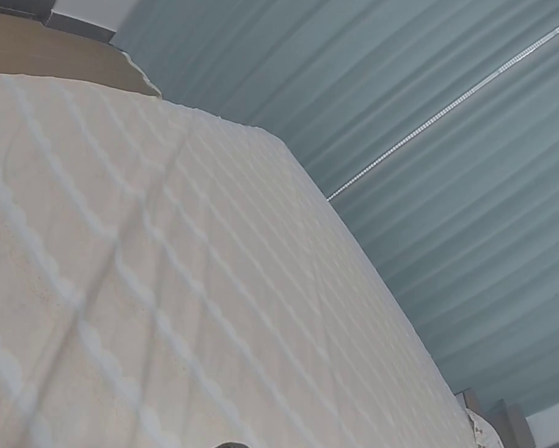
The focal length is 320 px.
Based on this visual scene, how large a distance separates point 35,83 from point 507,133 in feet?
5.675

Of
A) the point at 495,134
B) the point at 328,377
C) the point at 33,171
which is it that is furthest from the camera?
the point at 495,134

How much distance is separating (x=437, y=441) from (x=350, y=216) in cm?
108.8

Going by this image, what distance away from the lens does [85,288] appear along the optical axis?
240 millimetres

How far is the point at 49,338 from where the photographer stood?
18.7 centimetres

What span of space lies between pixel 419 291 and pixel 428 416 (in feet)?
2.825

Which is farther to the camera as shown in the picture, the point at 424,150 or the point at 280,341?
the point at 424,150

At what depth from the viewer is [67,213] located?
0.279 metres

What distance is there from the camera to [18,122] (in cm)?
29.2

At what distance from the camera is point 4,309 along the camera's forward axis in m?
0.173

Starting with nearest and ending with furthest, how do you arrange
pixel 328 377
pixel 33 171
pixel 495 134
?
1. pixel 33 171
2. pixel 328 377
3. pixel 495 134

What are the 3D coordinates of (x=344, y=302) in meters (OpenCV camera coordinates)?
(0.153, 0.177, 0.721)

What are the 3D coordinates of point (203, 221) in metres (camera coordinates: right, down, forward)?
(-0.111, -0.006, 0.465)

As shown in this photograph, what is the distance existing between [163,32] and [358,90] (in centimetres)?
131.6

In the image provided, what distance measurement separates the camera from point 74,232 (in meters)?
0.270

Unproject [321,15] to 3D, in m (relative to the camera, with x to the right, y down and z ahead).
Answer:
(0.232, -1.080, 1.550)

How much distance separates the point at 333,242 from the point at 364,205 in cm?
67.6

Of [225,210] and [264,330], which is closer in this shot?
[264,330]

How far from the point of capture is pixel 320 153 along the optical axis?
1.621 metres

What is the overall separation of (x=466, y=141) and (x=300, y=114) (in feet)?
2.657

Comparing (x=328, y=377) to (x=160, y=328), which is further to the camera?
(x=328, y=377)

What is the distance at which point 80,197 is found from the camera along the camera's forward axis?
0.305 m

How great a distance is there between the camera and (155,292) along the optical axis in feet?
0.992
